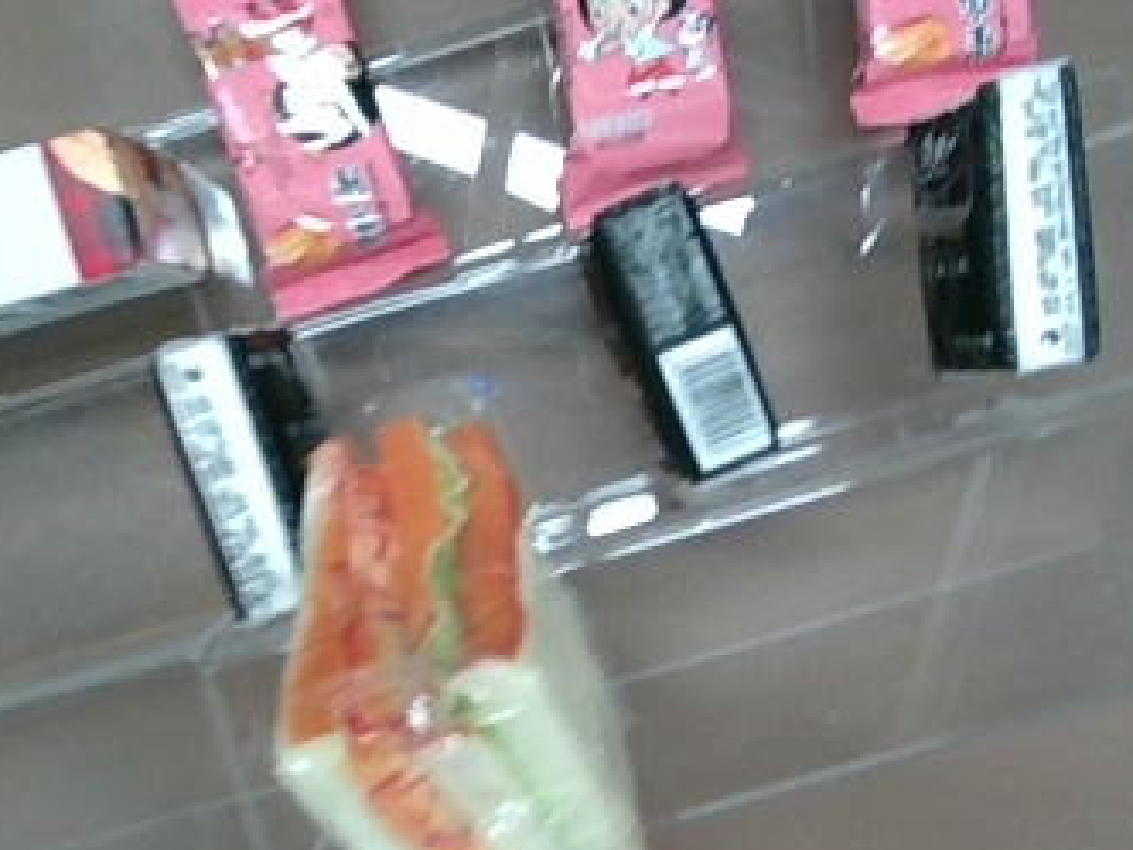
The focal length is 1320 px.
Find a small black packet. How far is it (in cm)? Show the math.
Position in the image: (677, 332)
Endpoints: (625, 203), (729, 467)
Span in pixels = √((729 − 625)² + (467 − 203)²) = 284 px
Physical span ≈ 7.1 cm
Distance from the camera = focal length × physical span / span in pixels = 1320 × 7.1 / 284 = 33.0 cm
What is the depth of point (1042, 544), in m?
0.475
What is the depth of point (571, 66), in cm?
39.7
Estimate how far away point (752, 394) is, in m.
0.334
